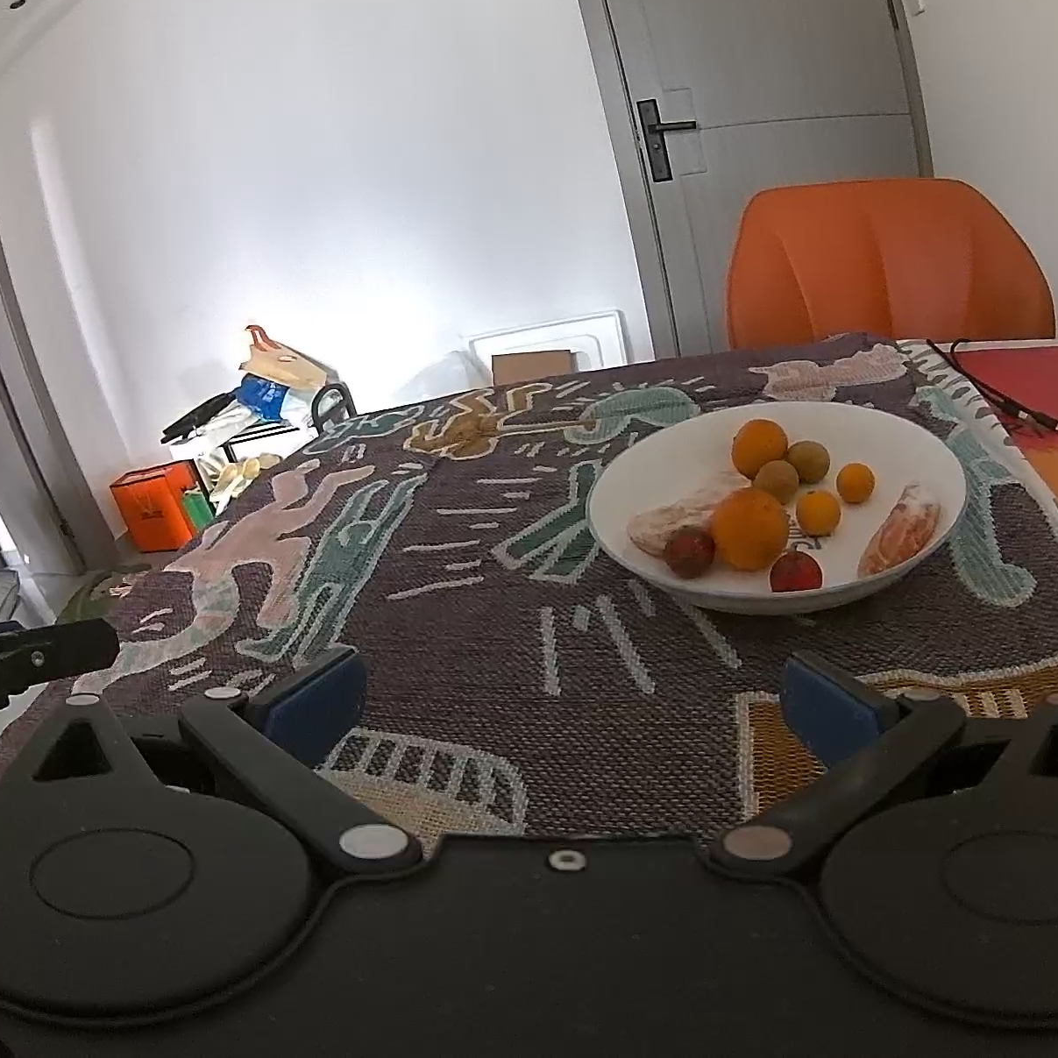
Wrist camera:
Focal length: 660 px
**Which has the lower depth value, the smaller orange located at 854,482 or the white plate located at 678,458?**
Pretty sure it's the smaller orange.

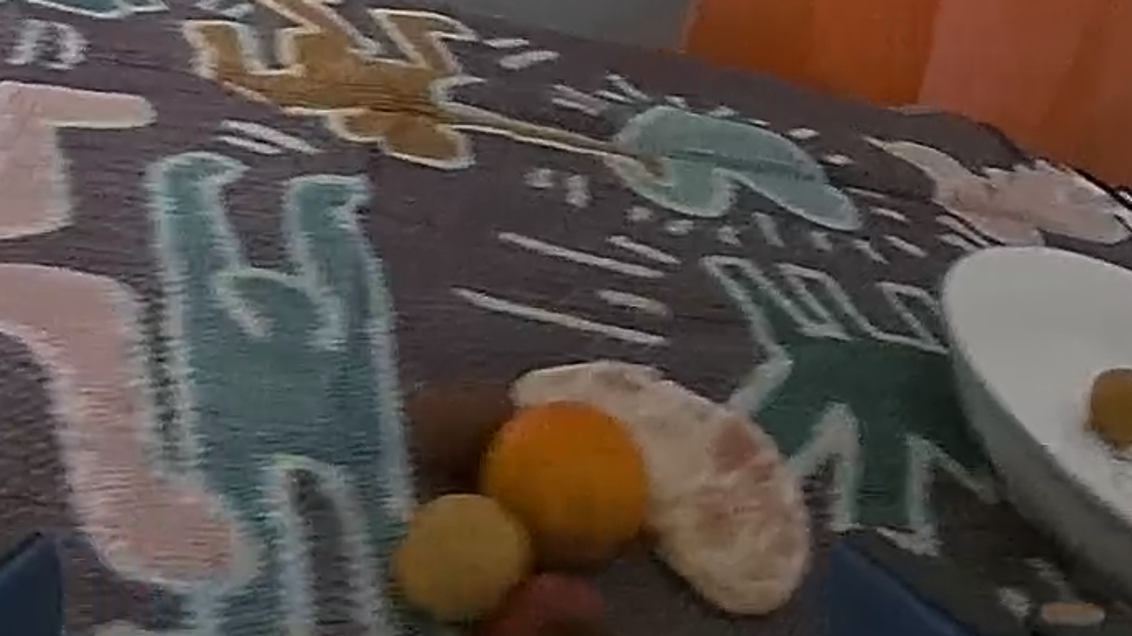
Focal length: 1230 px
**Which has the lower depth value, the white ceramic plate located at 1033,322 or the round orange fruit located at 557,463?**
Pretty sure it's the round orange fruit.

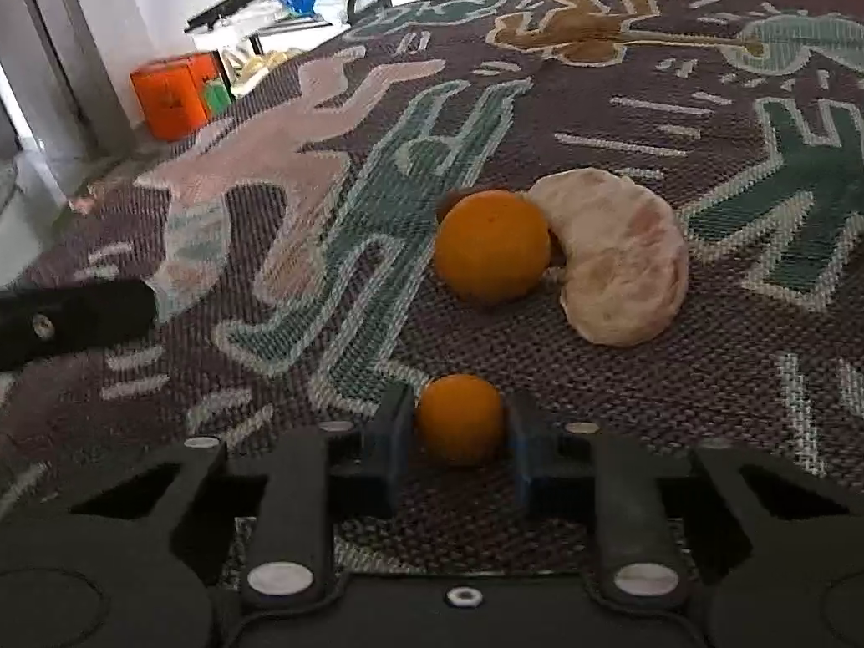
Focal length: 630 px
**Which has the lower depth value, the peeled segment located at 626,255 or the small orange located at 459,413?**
Pretty sure it's the small orange.

